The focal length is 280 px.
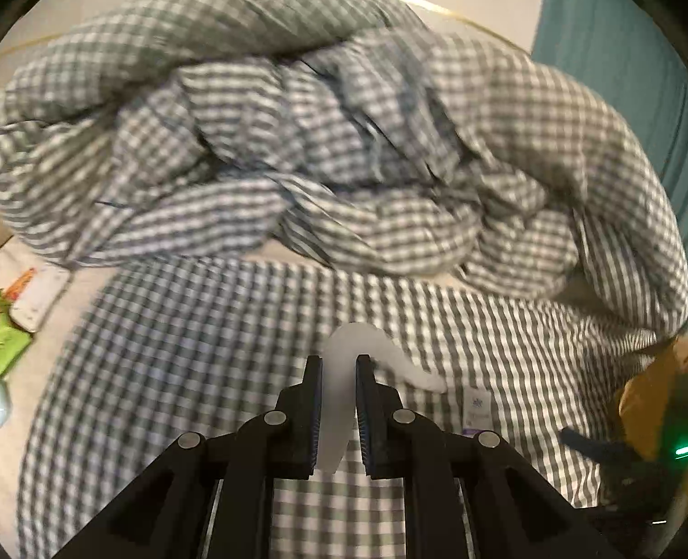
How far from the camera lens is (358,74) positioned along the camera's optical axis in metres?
0.239

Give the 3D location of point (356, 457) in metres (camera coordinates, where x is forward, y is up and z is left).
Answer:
(0.188, -0.138, -0.011)

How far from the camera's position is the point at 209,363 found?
8.97 inches

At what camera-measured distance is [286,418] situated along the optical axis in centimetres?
7.4

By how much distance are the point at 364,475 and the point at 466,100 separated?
0.346 m

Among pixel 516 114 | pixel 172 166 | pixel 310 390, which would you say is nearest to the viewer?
pixel 310 390

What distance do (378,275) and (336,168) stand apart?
5.35 inches

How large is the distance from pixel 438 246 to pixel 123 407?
1.239 ft

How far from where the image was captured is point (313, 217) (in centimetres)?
29.7

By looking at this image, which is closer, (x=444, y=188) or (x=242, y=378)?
(x=242, y=378)

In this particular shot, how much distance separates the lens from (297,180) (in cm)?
30.0

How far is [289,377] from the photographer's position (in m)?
0.233

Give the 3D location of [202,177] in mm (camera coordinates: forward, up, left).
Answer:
(316, 134, 183)

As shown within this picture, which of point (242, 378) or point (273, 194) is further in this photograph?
point (273, 194)

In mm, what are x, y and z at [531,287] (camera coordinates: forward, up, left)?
(340, -8, -270)

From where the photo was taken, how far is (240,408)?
20.4cm

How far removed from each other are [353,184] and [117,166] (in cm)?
28.3

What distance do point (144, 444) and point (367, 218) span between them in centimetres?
32.5

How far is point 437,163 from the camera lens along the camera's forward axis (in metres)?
0.273

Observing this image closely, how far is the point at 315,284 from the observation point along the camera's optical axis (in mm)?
315

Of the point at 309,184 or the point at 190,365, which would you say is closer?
the point at 190,365

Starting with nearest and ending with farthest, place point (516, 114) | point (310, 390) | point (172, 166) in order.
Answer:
1. point (310, 390)
2. point (516, 114)
3. point (172, 166)

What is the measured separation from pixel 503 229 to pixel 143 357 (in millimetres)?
446
